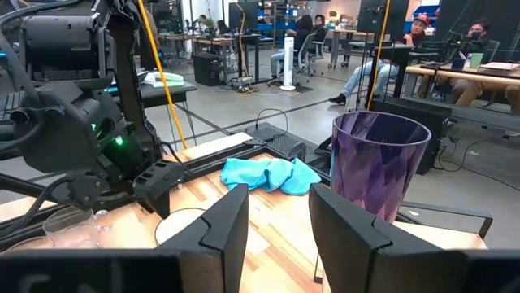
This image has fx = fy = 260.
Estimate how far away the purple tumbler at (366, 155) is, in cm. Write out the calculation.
Physical size ≈ 8.1 cm
Edge pixels: (332, 140), (412, 176)
Apparent size = √((412 - 332)² + (176 - 140)²) = 88 px
Depth = focal length · physical size / apparent size = 260 · 8.1 / 88 = 23.9 cm
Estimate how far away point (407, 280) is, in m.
0.050
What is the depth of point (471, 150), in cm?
272.6
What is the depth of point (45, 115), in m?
0.226
